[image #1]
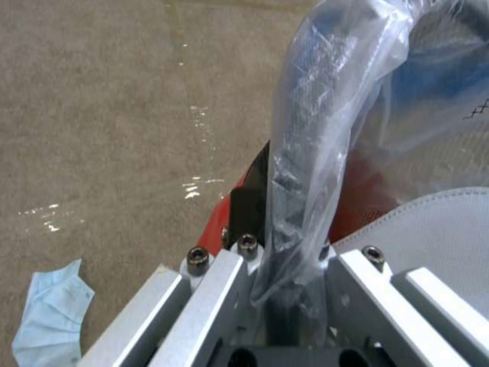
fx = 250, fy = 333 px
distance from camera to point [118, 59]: 0.67 metres
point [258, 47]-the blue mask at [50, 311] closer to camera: the blue mask at [50, 311]
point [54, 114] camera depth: 0.55 metres
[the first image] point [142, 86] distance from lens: 0.65 metres
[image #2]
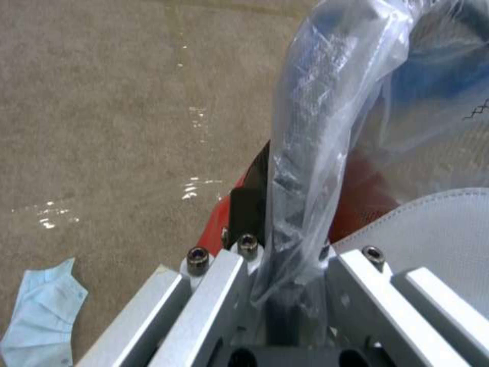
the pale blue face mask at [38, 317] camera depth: 0.34 metres
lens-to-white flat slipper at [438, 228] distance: 0.16 metres
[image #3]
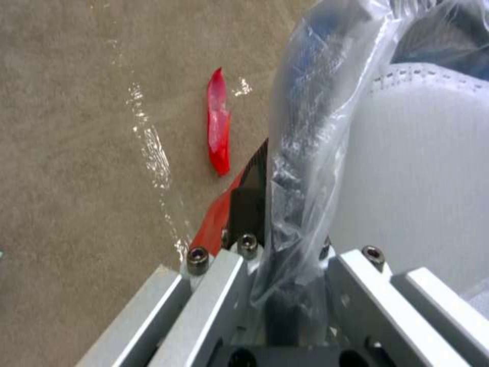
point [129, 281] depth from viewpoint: 0.43 metres
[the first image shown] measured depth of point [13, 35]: 0.62 metres
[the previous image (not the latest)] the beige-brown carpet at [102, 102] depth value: 0.59 metres
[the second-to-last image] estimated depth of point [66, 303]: 0.37 metres
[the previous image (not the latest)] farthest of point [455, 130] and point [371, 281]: point [455, 130]
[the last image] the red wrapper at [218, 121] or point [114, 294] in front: point [114, 294]
